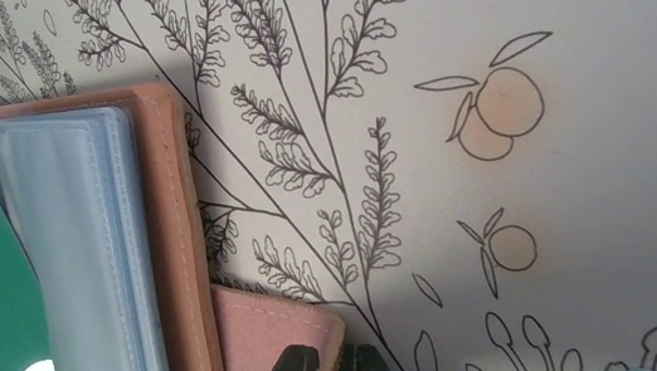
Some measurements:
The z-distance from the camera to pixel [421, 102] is 8cm.
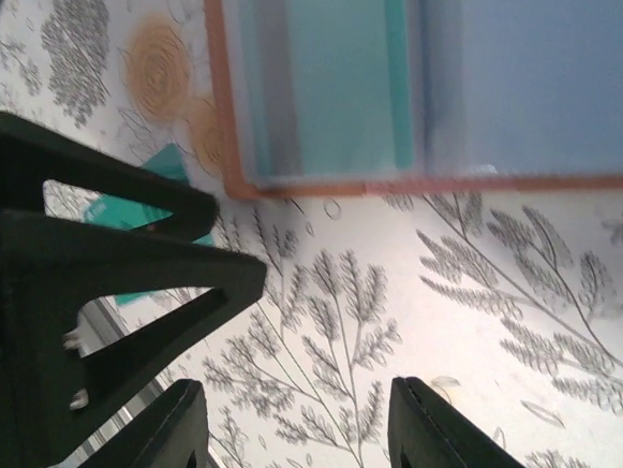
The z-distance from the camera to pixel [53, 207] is 25cm.
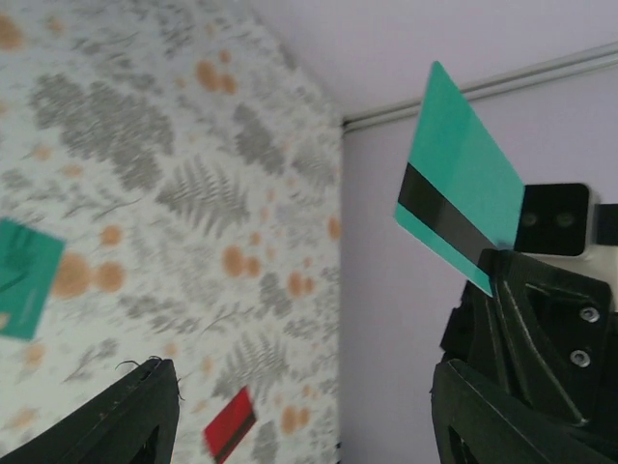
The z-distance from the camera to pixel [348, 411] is 79cm.
